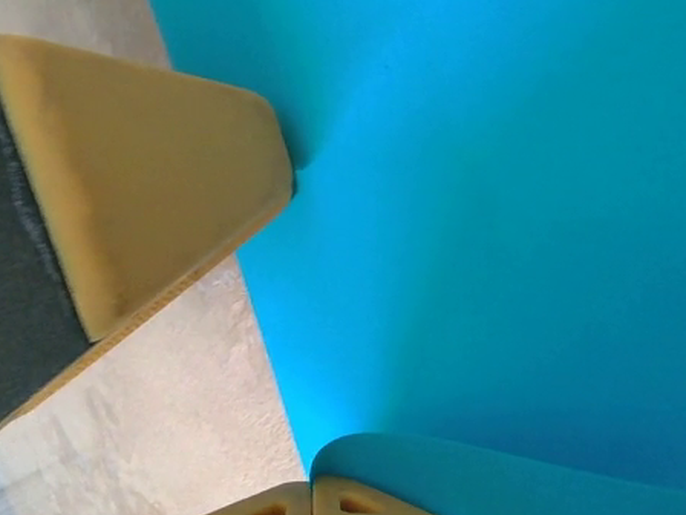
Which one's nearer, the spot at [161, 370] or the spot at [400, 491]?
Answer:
The spot at [400, 491] is nearer.
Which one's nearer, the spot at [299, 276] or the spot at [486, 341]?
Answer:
The spot at [486, 341] is nearer.
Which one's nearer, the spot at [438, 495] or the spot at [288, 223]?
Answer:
The spot at [438, 495] is nearer.
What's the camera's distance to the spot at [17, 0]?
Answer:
I'd estimate 15.9 cm.
